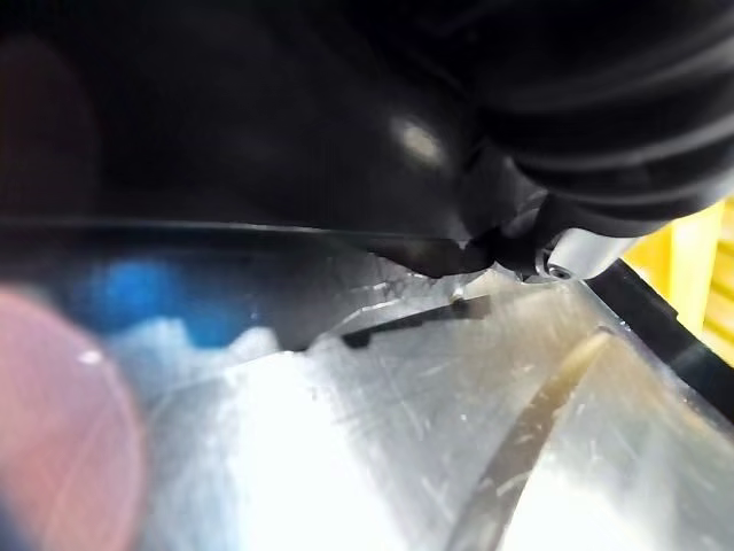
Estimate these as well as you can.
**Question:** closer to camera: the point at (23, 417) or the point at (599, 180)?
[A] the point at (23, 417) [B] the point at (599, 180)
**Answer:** [A] the point at (23, 417)

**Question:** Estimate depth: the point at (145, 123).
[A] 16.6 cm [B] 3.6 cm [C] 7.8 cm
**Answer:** [C] 7.8 cm

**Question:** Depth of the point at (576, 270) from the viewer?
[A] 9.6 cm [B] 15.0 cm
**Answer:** [B] 15.0 cm

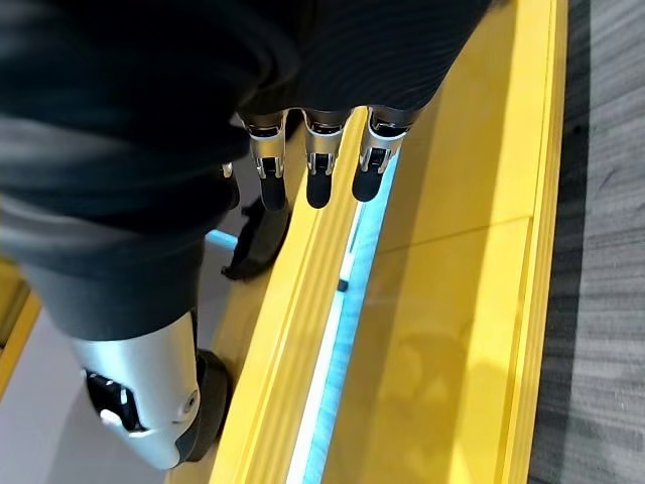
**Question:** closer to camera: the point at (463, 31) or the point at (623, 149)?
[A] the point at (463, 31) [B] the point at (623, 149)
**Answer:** [A] the point at (463, 31)

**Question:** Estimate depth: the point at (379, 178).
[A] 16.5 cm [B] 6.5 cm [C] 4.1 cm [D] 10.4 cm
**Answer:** [A] 16.5 cm

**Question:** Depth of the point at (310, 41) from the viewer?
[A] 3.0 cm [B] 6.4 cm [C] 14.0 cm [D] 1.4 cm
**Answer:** [B] 6.4 cm

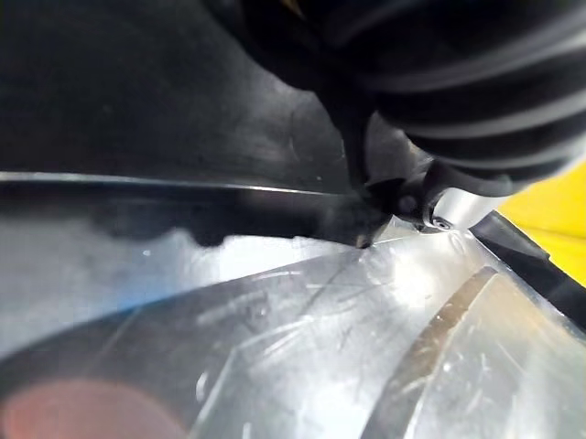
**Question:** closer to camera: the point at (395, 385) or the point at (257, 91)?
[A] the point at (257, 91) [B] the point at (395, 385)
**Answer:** [A] the point at (257, 91)

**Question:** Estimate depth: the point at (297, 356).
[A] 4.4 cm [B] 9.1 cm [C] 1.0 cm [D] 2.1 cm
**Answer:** [B] 9.1 cm

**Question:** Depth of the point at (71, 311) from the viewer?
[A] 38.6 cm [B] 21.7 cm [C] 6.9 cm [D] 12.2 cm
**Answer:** [C] 6.9 cm

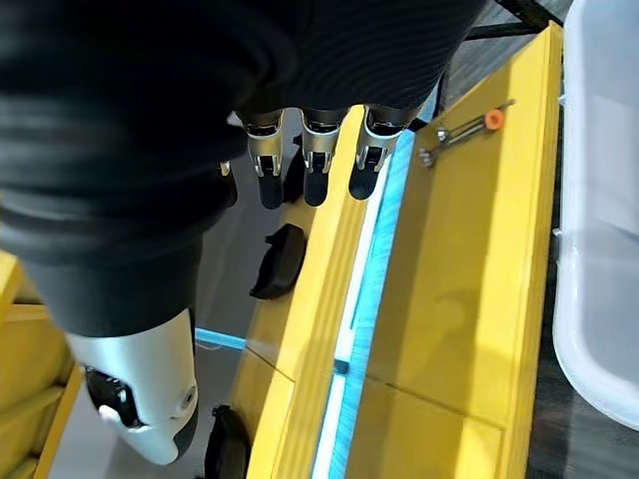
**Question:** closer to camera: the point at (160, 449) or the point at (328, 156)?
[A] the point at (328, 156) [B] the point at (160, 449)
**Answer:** [B] the point at (160, 449)

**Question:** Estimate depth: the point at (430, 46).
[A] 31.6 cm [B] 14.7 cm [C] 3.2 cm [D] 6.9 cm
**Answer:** [D] 6.9 cm

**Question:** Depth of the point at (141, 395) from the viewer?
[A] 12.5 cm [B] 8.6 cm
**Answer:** [B] 8.6 cm

